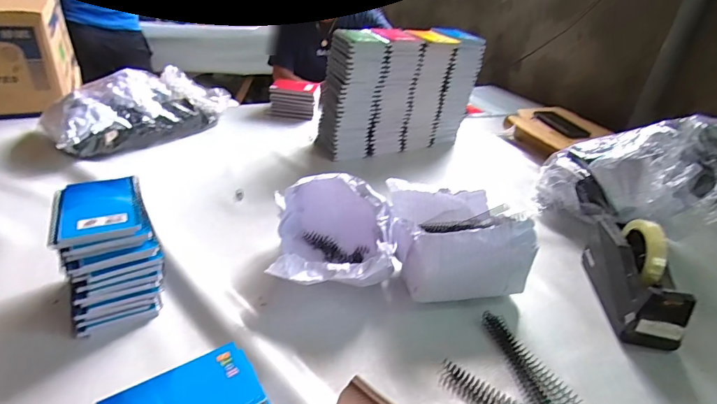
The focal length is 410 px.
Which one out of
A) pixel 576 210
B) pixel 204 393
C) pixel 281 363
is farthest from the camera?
pixel 576 210

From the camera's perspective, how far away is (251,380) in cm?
41.1

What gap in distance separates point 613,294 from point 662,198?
0.19 m

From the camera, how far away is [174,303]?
1.862 ft

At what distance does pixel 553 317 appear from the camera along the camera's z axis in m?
0.61

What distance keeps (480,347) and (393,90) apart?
2.175 feet

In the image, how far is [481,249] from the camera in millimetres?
575

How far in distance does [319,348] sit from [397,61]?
0.70 meters

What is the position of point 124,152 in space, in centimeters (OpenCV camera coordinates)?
(-53.9, -11.3, 94.5)

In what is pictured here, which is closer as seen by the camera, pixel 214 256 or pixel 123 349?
pixel 123 349

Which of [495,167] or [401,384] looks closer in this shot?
[401,384]

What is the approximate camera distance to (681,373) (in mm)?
548

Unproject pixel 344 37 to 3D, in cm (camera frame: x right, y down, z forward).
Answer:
(-3.2, -36.7, 91.9)

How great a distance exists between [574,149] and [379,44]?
490 millimetres

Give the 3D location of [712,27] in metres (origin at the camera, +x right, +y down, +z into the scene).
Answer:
(0.966, -0.476, 1.124)

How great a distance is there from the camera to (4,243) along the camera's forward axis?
2.156ft

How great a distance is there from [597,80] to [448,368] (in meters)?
1.45

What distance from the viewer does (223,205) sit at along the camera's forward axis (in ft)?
2.62

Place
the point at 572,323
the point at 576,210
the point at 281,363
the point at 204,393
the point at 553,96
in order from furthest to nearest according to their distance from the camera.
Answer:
the point at 553,96
the point at 576,210
the point at 572,323
the point at 281,363
the point at 204,393

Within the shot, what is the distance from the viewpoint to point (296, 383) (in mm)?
470

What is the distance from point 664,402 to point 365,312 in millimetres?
389

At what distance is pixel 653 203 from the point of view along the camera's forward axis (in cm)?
68.5
